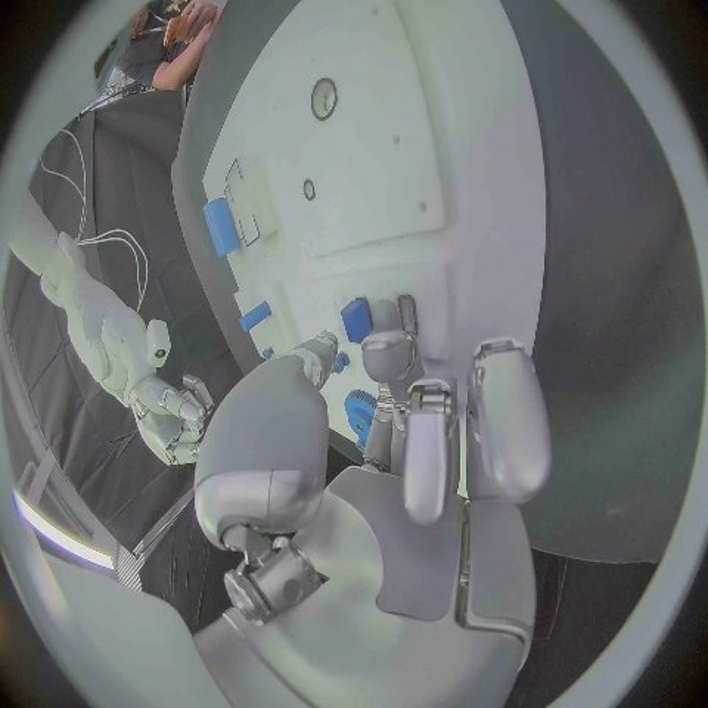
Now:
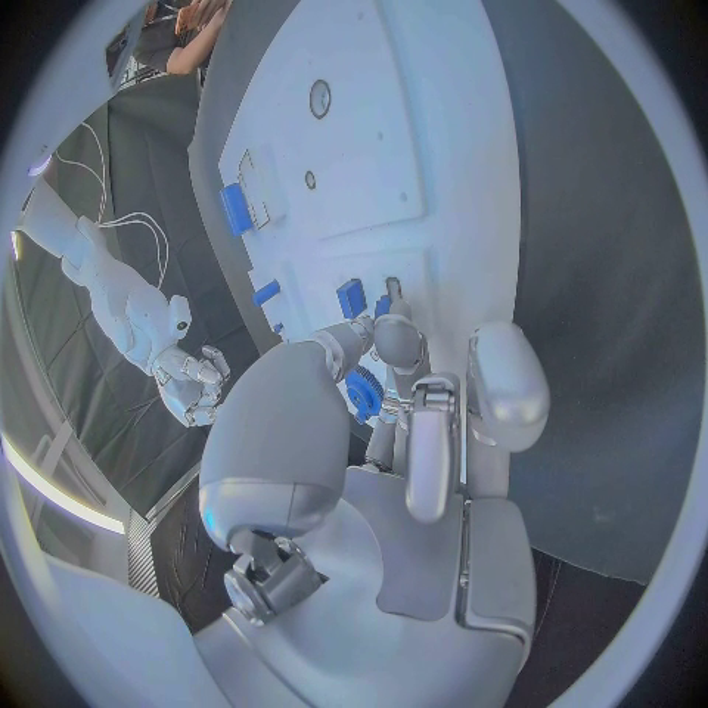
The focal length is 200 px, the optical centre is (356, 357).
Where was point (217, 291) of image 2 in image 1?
[200, 315]
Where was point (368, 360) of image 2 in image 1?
[368, 383]
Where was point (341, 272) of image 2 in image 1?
[344, 291]
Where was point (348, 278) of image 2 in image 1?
[353, 297]
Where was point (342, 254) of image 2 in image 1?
[345, 271]
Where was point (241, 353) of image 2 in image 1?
[225, 381]
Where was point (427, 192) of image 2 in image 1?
[447, 202]
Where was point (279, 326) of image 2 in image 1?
[269, 352]
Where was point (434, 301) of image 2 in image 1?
[452, 320]
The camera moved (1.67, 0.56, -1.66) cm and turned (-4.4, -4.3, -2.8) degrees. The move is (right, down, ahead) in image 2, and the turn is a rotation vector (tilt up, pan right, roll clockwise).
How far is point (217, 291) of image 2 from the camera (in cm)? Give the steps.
In image 1: (200, 315)
Lens distortion: too large to triangulate
Estimated depth ~ 95.0 cm
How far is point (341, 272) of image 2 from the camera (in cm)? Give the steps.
In image 1: (344, 291)
Lens distortion: too large to triangulate
Estimated depth ~ 16.9 cm
